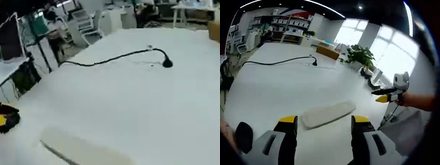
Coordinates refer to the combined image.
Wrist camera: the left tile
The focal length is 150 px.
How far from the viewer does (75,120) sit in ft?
1.213

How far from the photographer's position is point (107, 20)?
11.802 feet

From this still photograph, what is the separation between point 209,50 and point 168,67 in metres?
0.272

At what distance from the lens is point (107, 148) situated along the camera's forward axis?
0.276 meters

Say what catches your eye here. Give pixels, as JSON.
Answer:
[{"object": "cable", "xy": [119, 57]}]

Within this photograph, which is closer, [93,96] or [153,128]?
[153,128]

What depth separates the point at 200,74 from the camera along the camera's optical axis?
417mm

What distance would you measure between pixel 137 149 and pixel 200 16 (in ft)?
18.225

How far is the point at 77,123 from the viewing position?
35.8cm

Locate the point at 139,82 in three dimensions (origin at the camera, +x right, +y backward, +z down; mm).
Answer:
(90, -449, -1)

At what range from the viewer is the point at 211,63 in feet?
1.511

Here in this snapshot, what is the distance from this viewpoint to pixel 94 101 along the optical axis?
0.419 m

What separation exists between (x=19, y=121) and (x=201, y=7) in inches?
141.08

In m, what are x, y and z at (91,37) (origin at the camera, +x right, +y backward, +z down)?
(-0.338, -2.679, -0.850)

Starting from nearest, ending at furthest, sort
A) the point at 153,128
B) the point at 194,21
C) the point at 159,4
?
1. the point at 153,128
2. the point at 194,21
3. the point at 159,4

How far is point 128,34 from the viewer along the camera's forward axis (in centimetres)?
98.9

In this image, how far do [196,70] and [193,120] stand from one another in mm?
231

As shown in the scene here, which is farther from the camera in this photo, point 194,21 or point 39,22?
point 194,21
